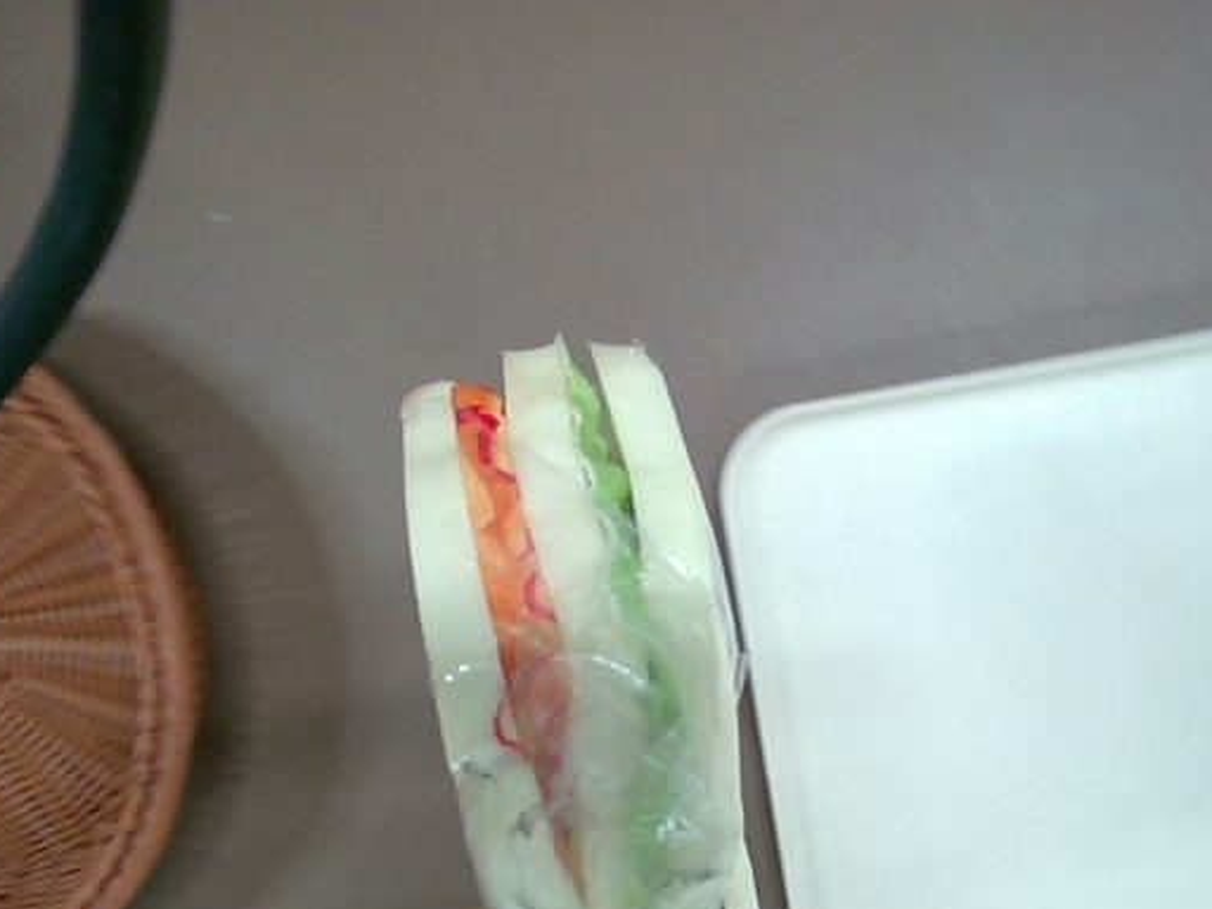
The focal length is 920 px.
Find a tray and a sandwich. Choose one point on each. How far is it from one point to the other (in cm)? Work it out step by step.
Tray: at (1113, 663), depth ≈ 35.7 cm
Sandwich: at (571, 663), depth ≈ 12.2 cm
Difference across the image ≈ 18.2 cm
Depth difference = 35.7 - 12.2 = 23.5 cm
Distance = √(difference across the image² + depth difference²) = √(18.2² + 23.5²) = 29.7 cm
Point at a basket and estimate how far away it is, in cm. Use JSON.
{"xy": [39, 708], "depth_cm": 39.0}
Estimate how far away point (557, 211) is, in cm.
36.0
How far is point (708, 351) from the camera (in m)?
0.36
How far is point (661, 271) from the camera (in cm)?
35.9
